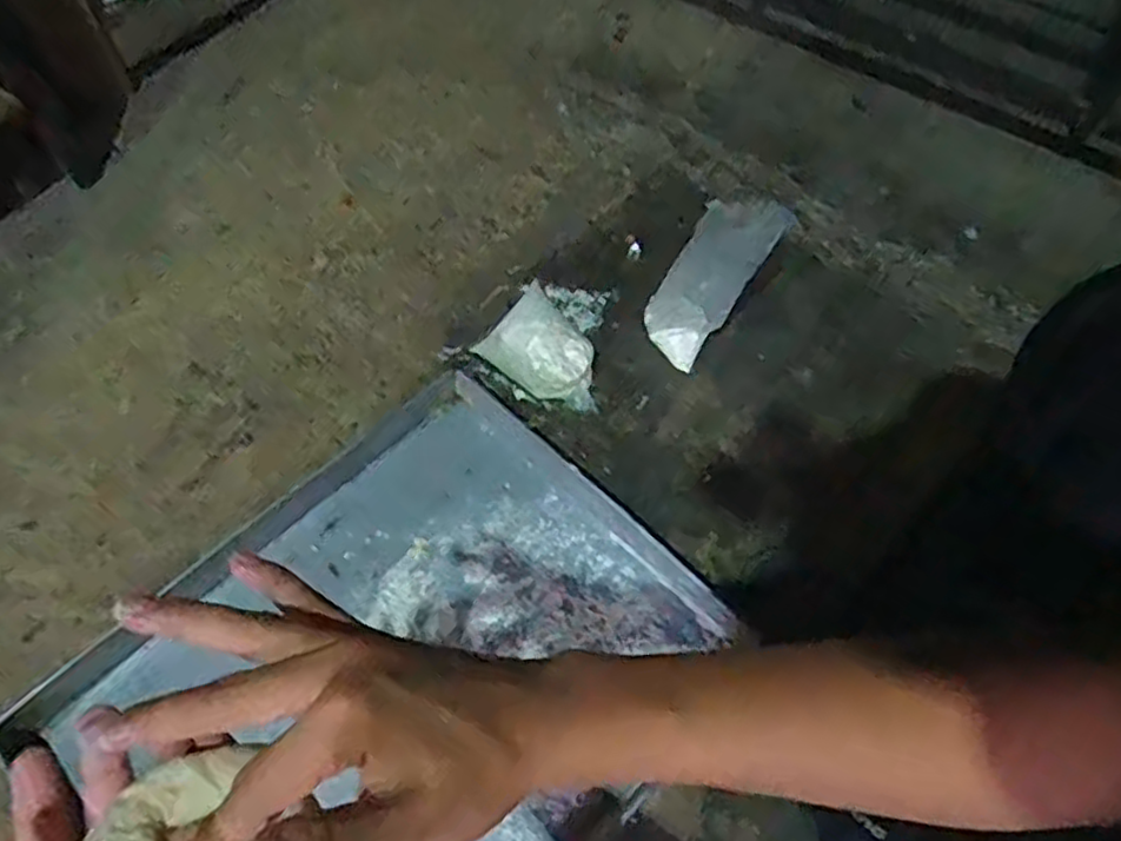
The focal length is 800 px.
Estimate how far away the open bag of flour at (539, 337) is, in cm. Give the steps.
Endpoints: (500, 321), (590, 401)
Real size ≈ 13.5 cm
Apparent size = √((590 − 500)² + (401 − 321)²) = 120 px
Distance = focal length × real size ÷ apparent size = 800 × 13.5 ÷ 120 = 90.0 cm
